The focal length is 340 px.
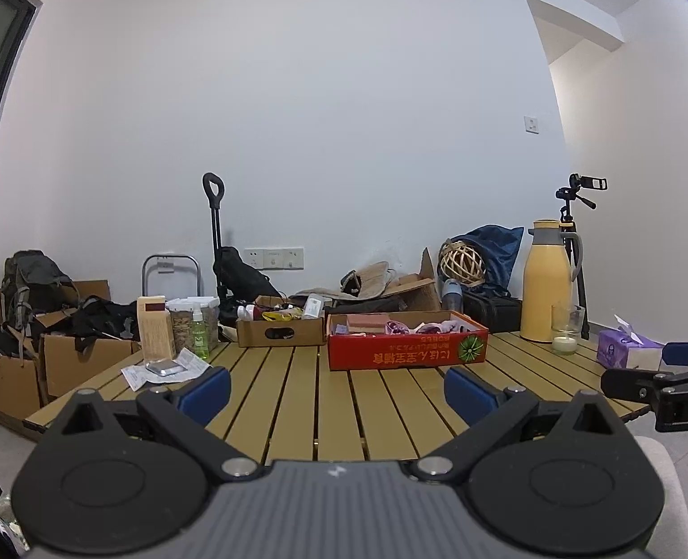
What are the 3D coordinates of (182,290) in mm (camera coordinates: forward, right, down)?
(1348, -706, 46)

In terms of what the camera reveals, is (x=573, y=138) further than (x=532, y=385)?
Yes

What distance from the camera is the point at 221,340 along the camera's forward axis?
845 mm

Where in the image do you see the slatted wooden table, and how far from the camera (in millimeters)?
(305, 405), 478 millimeters

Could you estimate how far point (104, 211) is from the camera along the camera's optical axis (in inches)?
50.98

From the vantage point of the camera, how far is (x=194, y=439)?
0.215 feet

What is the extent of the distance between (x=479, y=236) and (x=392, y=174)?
17.60 inches

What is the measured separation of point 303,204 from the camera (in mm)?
1367

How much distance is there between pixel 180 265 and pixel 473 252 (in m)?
1.230

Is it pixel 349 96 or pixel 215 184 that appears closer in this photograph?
pixel 215 184

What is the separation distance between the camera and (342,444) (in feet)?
1.213

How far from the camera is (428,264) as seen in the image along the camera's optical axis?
43.27 inches

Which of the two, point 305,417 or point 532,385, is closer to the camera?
point 305,417

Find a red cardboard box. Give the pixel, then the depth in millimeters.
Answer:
(408, 351), 619 millimeters

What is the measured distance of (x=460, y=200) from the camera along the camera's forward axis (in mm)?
1396

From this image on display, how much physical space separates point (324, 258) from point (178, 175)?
76.4 centimetres

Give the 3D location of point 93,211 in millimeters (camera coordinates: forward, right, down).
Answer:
(1288, -1228, -343)

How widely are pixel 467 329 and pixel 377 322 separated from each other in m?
0.211

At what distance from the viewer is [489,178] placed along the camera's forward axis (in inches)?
54.99
